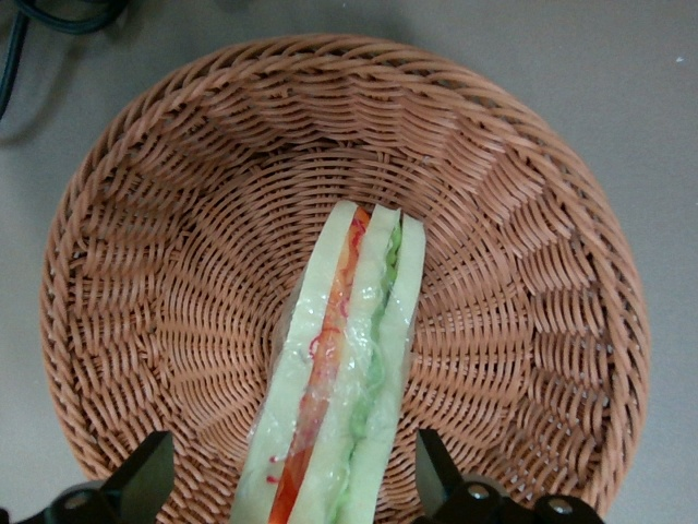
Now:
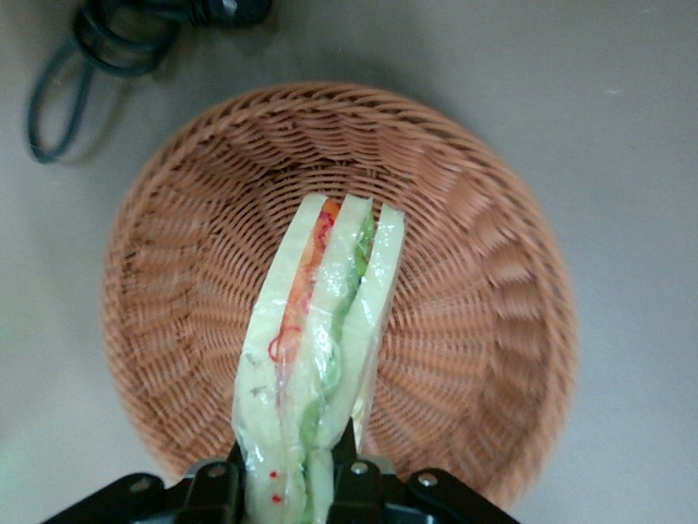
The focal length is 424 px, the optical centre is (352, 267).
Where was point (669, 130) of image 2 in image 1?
out of view
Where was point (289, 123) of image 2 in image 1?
[283, 90]
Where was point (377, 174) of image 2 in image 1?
[391, 158]
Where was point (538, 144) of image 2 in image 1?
[583, 124]
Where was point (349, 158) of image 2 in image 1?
[356, 139]
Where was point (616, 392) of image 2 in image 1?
[670, 418]
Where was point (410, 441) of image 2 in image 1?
hidden
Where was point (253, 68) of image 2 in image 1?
[235, 26]
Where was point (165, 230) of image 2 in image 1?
[122, 226]
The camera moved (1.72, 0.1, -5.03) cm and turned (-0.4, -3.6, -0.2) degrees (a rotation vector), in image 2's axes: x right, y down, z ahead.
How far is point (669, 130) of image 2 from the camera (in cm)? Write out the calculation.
Same point in image 1: out of view, so can't triangulate
Estimated depth ≈ 23.5 cm
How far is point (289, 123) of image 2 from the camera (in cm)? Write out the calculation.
Same point in image 1: (283, 90)
Lens distortion: small
With the camera's turn undone = (283, 90) rotated by (0.4, 3.6, 0.2) degrees = (311, 88)
Parallax in y = 88 - 123 = -35 px
Pixels from centre = 88 - 267 = -179 px
Depth = (focal length × move down - pixels from centre × move ahead) / parallax = (424 × 0.1 - (-179) × (-5.03)) / (-35) = (42.4 - 900.37) / (-35) = -857.97 / (-35) = 24.5 cm
